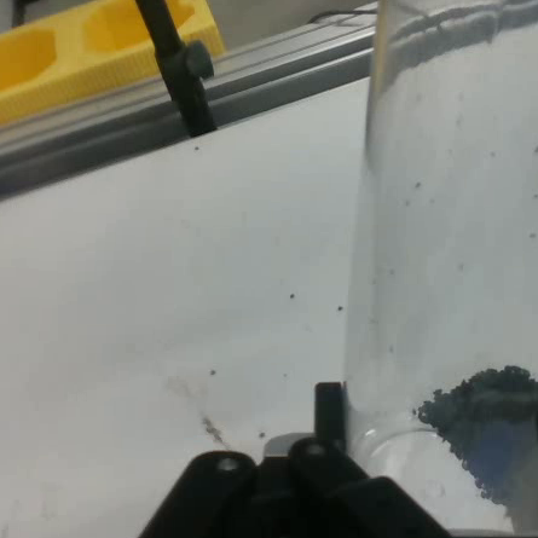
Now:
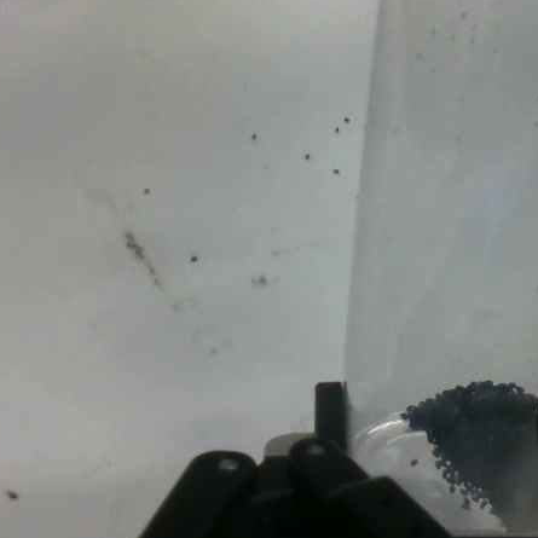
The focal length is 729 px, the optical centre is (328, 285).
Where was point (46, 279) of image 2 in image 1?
[151, 479]
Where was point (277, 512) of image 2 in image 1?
moved
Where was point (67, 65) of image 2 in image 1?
[126, 253]
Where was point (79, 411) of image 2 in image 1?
out of view
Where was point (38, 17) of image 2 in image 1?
[92, 205]
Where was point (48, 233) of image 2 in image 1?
[144, 432]
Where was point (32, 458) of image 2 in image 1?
out of view
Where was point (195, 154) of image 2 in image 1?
[246, 324]
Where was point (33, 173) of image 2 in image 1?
[120, 372]
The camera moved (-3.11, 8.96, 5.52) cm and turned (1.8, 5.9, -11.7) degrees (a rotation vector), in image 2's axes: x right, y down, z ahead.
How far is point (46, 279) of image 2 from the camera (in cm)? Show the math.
Match in image 1: (151, 479)
Lens distortion: small
With the camera's turn undone = (151, 479) rotated by (-1.8, -5.9, 11.7) degrees = (28, 461)
Disparity in y = 461 - 279 = 182 px
Pixels from centre = 461 - 285 = 176 px
Depth = (focal length * move down - pixels from centre * move ahead) / disparity = (729 * 8.96 - 176 * 5.52) / 182 = (6531.84 - 971.52) / 182 = 5560.32 / 182 = 30.6 cm
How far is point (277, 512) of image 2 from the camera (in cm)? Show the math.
Match in image 1: it moved, so can't triangulate
Depth: about 13.3 cm
